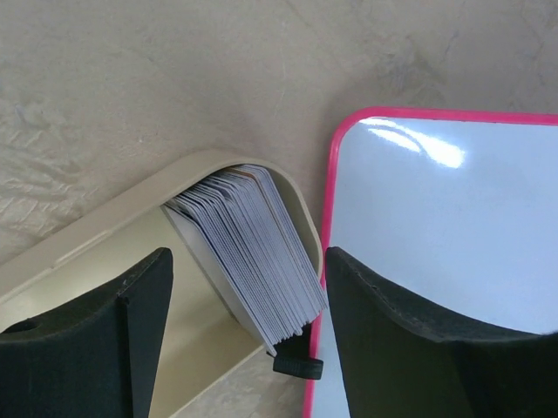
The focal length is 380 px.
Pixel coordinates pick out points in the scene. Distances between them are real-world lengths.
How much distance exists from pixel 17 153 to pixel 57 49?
4.8 cm

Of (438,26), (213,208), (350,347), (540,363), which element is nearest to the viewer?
(540,363)

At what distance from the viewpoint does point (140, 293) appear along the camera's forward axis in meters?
0.101

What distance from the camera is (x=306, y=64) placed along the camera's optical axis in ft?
0.721

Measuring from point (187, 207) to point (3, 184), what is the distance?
83mm

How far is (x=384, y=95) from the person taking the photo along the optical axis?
258 mm

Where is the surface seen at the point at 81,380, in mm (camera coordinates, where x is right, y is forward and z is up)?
(-36, 66, -31)

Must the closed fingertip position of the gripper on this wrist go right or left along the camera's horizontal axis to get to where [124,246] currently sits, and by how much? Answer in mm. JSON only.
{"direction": "left", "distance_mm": 66}

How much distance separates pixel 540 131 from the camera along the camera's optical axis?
0.714 ft

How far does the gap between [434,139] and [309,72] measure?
0.082 m

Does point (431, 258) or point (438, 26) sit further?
point (438, 26)

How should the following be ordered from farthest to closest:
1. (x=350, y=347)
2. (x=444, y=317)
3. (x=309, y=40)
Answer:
(x=309, y=40)
(x=350, y=347)
(x=444, y=317)

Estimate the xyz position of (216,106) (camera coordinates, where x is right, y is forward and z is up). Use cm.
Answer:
(-3.3, 19.7, 5.4)

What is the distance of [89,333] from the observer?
7.0 cm

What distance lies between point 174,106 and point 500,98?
0.280m

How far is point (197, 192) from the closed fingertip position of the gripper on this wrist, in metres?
0.035

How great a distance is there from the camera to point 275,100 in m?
0.215

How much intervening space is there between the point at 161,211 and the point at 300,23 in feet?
0.418

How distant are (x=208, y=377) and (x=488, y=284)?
170 mm

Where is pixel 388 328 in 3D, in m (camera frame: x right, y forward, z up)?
(0.023, 0.081, -0.025)

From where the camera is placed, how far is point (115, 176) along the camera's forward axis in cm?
17.9

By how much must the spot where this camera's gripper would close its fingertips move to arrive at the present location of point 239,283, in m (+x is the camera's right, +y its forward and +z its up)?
(-0.005, 0.014, -0.015)

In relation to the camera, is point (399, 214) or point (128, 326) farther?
point (399, 214)

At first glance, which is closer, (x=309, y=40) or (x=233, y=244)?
(x=233, y=244)

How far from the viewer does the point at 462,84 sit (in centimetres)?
29.8

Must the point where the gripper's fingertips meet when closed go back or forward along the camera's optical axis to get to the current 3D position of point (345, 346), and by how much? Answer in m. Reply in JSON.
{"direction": "back", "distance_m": 0.031}

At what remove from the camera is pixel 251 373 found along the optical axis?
0.263 m
